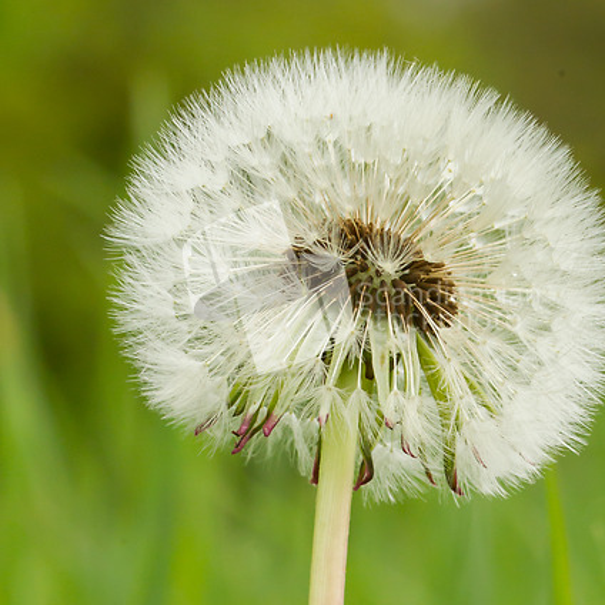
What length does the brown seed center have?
16 millimetres
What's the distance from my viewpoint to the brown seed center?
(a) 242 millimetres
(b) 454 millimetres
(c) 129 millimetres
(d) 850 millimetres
c
